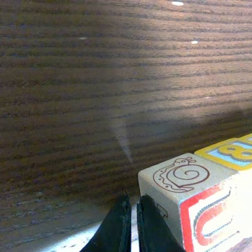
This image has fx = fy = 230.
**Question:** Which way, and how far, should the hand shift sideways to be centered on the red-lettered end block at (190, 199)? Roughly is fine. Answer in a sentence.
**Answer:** The left-right offset of the red-lettered end block at (190, 199) with respect to the end effector is 2 cm right.

